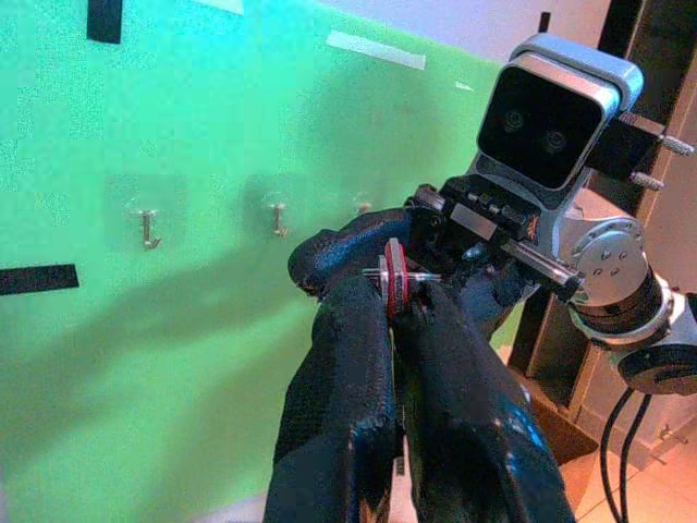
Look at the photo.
Which of the surface at (115,104) or the surface at (465,359) is the shorter distance from the camera? Return JSON. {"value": "surface at (465,359)"}
Which of these is closer to the viewer: the surface at (304,413) or the surface at (227,242)? Return JSON. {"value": "surface at (304,413)"}
I want to know how far the surface at (390,114) is from the camera. Report lengths in centimetres. Return JSON. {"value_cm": 40.7}
What's the depth of the surface at (110,316) in this frame? Report lengths in centimetres. Return JSON. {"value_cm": 32.2}
Quick sanity check: the surface at (174,51) more than 60 centimetres out from the camera? Return JSON. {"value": false}
